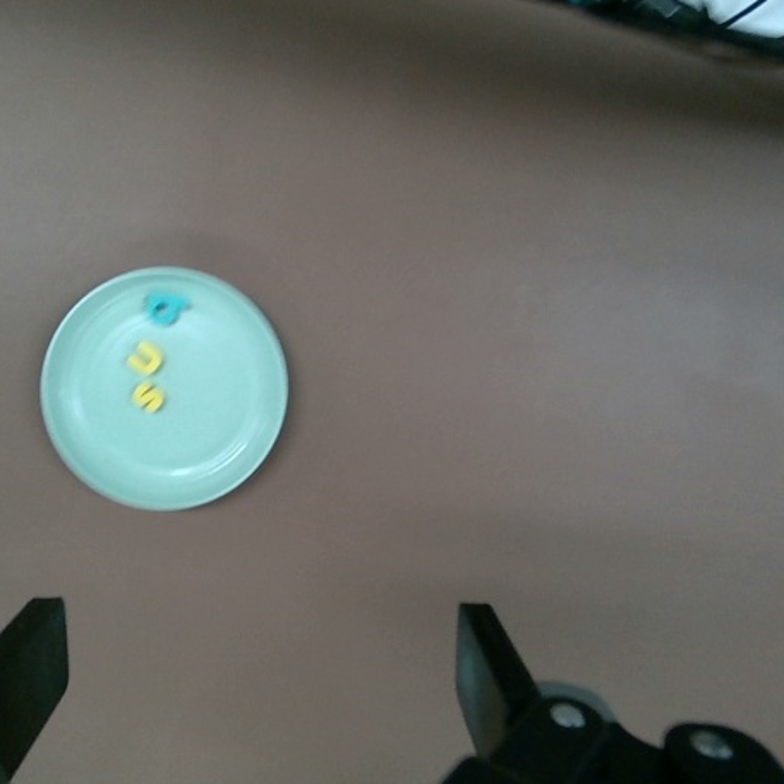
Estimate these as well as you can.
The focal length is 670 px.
The green plate at (179,457) - right of the hand or not?
Nope.
gripper pushed 670 millimeters where it points... still short of the green plate at (179,457)?
Nope.
